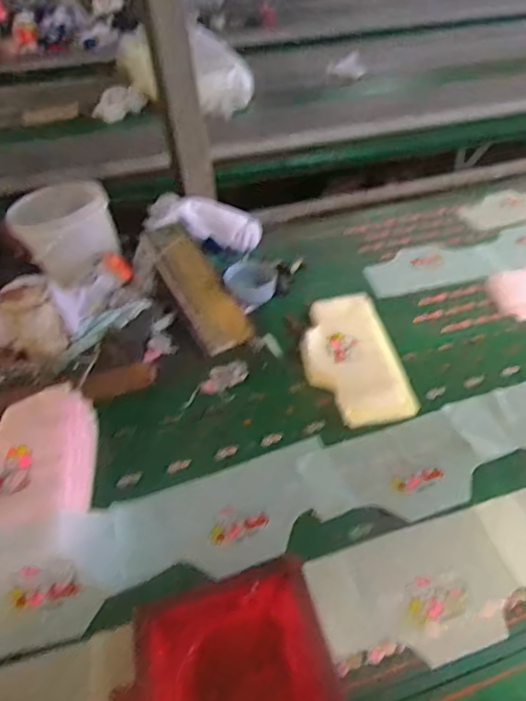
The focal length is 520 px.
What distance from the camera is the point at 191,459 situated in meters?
0.88

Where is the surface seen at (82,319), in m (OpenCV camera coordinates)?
(-0.365, -0.064, 1.111)

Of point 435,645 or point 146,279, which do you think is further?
point 146,279

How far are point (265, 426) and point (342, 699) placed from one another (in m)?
0.43

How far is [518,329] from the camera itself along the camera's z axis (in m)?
1.03

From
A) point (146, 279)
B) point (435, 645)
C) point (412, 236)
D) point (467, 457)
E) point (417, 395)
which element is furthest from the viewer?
point (412, 236)

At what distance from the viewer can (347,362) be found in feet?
3.14

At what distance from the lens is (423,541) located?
71.4 cm

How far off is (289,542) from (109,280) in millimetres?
727

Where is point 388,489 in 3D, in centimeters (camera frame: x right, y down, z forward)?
(19.3, 21.2, 78.8)

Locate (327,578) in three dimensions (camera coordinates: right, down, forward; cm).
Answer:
(8.6, 29.7, 68.5)

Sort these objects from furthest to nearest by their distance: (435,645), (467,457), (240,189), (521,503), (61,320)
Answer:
1. (240,189)
2. (61,320)
3. (467,457)
4. (521,503)
5. (435,645)

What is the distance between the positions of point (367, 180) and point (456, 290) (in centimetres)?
122.0

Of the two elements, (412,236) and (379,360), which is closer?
(379,360)

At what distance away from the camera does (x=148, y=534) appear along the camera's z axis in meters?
0.77

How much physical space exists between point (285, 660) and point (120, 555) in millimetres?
268

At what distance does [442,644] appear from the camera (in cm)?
61.8

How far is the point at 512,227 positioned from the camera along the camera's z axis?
1.36 m

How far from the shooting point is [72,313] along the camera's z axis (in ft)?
3.57

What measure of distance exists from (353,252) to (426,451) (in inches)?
25.29

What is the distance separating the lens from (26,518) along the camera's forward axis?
75.1cm

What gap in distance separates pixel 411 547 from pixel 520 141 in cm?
219.5

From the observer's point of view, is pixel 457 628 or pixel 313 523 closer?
pixel 457 628
